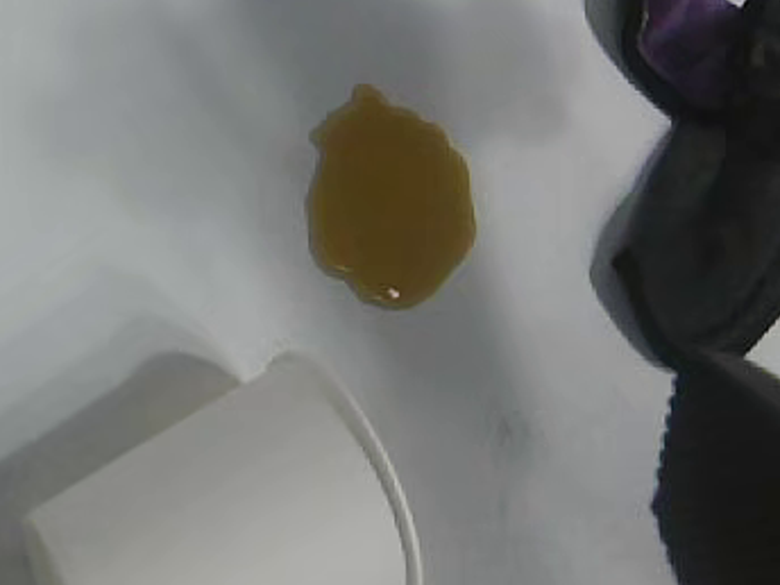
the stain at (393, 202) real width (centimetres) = 7
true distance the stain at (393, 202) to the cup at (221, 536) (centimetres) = 13
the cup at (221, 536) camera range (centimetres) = 27
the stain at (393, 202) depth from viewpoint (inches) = 14
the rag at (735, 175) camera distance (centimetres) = 41
